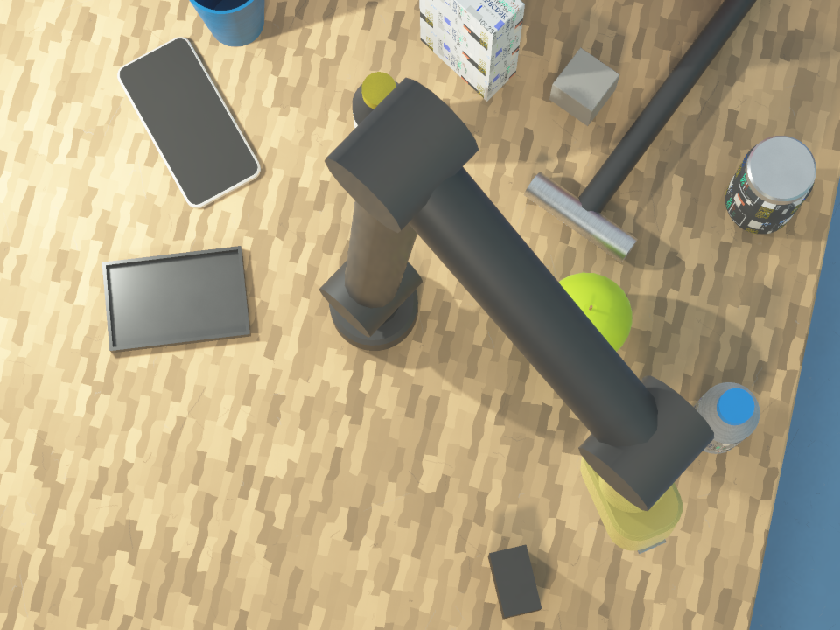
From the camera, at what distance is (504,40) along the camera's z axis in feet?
4.989

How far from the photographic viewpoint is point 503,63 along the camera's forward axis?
1582 mm

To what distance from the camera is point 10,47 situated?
1661 millimetres

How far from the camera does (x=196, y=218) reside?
1.624 metres

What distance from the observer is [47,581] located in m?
1.557

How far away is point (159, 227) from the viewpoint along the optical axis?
1.623 metres

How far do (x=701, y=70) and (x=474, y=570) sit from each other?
51.1 cm

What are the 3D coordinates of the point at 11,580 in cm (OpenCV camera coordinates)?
(-36.6, 23.8, 155.7)

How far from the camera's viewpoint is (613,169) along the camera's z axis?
1604mm

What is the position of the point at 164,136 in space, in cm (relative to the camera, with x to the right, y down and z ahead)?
(-24.0, -16.7, 163.2)

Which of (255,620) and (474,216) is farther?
(255,620)

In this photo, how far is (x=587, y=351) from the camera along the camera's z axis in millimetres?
1089

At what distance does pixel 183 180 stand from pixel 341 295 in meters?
0.238

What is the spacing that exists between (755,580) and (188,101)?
684 millimetres

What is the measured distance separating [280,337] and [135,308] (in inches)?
5.39

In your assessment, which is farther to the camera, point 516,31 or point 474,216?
point 516,31

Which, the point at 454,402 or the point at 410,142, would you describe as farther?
the point at 454,402

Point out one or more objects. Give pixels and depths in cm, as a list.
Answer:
- tray (176, 299): 160.5 cm
- cube (584, 87): 160.0 cm
